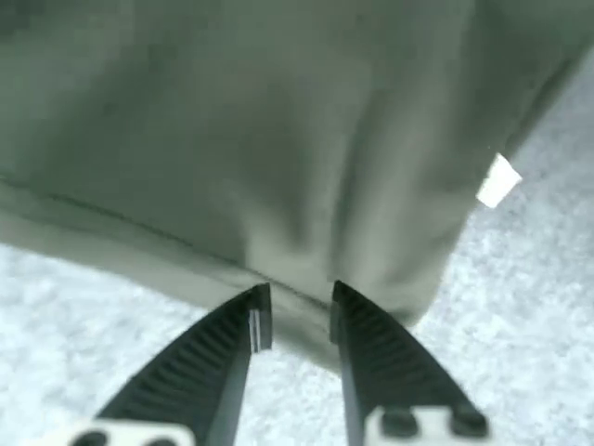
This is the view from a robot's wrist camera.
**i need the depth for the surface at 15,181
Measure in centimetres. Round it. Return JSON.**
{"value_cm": 12}

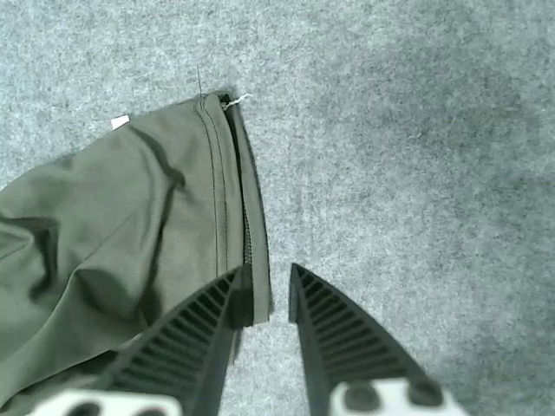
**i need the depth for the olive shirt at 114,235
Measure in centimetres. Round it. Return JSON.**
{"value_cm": 27}

